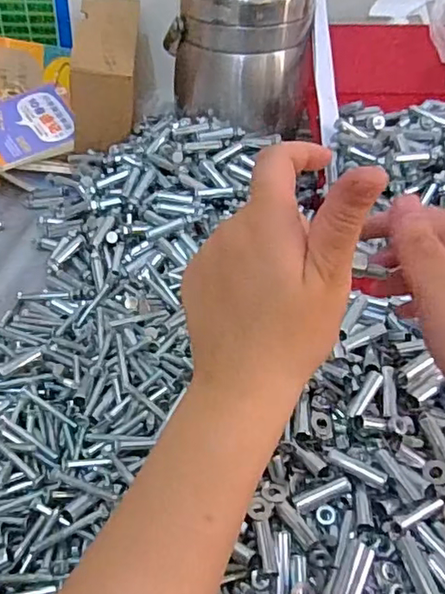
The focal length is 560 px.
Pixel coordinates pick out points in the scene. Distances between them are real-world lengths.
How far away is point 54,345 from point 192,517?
0.938 ft

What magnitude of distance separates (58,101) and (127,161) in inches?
6.26

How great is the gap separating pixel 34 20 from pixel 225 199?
1.431 feet

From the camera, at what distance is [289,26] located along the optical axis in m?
0.655

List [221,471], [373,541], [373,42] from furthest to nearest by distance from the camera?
1. [373,42]
2. [373,541]
3. [221,471]

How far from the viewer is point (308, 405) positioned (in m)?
0.414

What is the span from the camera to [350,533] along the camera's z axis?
1.186 ft

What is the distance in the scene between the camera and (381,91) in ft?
2.642

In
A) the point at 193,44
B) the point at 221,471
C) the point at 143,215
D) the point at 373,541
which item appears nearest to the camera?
the point at 221,471

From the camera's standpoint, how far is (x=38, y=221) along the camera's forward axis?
2.127ft

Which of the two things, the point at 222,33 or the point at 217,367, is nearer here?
the point at 217,367

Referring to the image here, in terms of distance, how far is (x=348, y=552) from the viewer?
1.156 ft

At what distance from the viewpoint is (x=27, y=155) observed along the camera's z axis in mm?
676

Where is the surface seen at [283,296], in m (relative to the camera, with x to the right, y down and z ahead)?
(0.025, 0.001, 0.240)

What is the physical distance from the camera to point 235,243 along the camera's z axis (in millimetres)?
251

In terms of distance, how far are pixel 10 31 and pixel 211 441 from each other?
768 millimetres

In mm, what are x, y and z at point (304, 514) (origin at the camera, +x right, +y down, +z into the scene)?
(53, 146, 370)

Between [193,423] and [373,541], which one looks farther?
[373,541]

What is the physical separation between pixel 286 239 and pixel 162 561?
14.8cm

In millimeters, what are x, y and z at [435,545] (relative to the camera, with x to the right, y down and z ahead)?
(134, 159, 362)

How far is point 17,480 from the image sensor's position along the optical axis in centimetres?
37.5

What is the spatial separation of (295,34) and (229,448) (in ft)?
1.827
